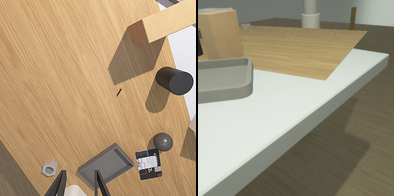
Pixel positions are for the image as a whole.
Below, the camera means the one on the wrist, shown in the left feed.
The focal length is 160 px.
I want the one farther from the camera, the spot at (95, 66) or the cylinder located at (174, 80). spot at (95, 66)
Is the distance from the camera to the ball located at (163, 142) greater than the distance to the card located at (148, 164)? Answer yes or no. No.
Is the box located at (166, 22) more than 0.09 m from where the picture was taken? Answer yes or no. Yes.
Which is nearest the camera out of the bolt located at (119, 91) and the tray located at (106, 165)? bolt
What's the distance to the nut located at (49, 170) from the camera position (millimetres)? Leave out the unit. 390
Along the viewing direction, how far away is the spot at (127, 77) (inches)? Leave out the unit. 13
